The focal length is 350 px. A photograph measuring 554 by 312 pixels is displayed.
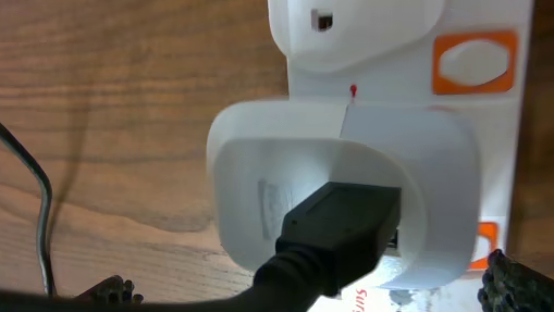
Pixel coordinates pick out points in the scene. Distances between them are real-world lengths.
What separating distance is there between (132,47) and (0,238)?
192mm

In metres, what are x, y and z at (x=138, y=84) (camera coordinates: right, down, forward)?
(-0.065, -0.034, 0.170)

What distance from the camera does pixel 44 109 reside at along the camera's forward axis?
202 mm

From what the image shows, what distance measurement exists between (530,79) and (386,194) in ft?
0.250

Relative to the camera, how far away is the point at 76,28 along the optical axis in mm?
177

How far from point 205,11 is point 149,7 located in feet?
0.093

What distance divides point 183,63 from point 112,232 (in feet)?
0.363

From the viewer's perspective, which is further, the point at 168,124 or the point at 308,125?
the point at 168,124

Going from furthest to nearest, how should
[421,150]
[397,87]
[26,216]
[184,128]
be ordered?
[26,216]
[184,128]
[397,87]
[421,150]

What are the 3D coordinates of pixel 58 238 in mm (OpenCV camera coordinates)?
(-139, 53, 228)

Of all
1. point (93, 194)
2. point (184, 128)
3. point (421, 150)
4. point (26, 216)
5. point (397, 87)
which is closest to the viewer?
point (421, 150)

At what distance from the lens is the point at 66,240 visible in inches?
8.87

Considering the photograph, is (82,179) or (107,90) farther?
(82,179)

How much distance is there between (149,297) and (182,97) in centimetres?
12.3

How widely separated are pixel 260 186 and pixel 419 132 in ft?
0.127

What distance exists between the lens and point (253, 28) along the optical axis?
0.460 feet

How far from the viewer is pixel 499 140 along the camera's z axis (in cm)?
9.5

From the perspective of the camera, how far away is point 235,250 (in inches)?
3.87

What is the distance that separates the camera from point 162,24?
6.16 inches

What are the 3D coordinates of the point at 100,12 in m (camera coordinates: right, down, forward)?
(-0.081, -0.066, 0.169)

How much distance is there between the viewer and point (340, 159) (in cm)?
7.5

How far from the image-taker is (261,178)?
0.283ft
